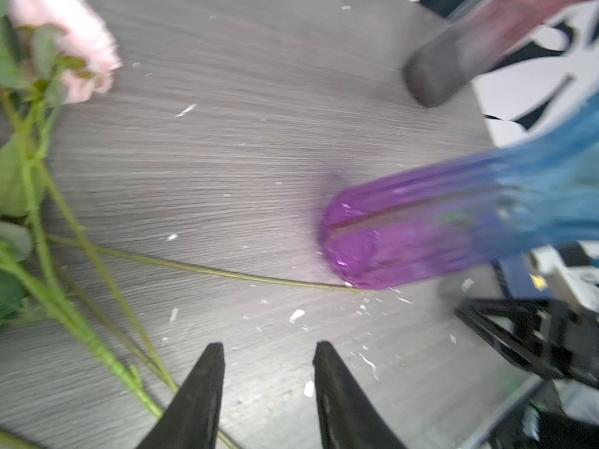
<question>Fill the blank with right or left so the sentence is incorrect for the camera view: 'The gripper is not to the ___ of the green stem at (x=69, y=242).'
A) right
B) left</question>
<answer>A)</answer>
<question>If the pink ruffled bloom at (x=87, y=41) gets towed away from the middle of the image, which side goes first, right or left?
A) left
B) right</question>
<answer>A)</answer>
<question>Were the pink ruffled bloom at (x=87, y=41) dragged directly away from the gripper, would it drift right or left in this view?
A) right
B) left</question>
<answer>B)</answer>
